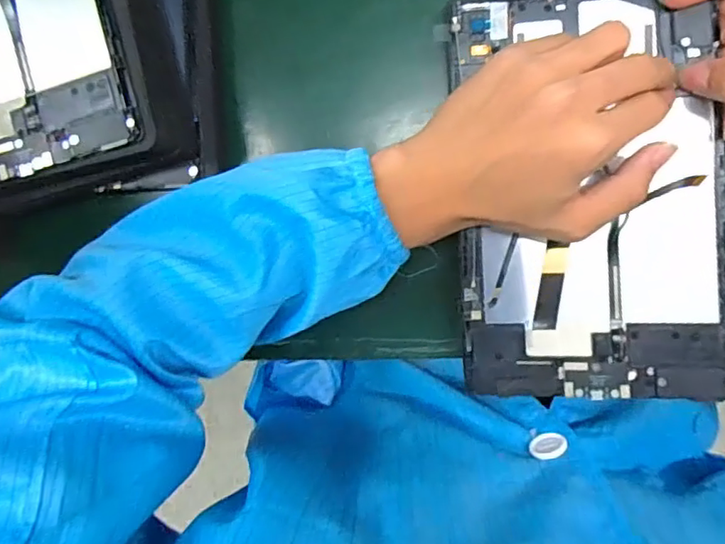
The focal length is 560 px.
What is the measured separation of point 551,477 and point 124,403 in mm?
210

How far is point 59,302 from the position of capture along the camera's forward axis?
301 millimetres

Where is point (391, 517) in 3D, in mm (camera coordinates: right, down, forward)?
(13, 102, 255)

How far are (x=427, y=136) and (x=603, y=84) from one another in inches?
3.55

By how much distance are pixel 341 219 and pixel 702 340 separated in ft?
0.719

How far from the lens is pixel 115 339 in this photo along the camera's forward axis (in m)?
0.292

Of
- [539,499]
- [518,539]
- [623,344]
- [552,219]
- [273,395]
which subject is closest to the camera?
[518,539]

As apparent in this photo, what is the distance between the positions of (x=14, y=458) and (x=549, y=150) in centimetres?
27.5

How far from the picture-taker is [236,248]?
0.296m

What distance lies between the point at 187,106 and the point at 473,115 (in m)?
0.187

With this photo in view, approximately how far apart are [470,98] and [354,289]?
0.398ft

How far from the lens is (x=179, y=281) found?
29.9 cm

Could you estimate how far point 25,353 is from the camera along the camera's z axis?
0.293 m

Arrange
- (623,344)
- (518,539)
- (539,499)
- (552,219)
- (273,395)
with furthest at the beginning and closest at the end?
1. (273,395)
2. (623,344)
3. (552,219)
4. (539,499)
5. (518,539)

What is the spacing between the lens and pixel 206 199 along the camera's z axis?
29.5 centimetres

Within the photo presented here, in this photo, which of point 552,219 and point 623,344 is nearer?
point 552,219

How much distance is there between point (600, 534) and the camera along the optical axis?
0.806ft

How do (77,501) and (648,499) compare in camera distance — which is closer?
(77,501)

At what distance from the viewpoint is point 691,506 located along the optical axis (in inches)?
11.94

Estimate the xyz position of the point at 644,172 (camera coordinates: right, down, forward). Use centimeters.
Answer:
(14.5, -5.3, 28.3)

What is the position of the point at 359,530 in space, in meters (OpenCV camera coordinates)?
(-0.001, 0.103, 0.245)

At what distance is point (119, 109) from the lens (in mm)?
307
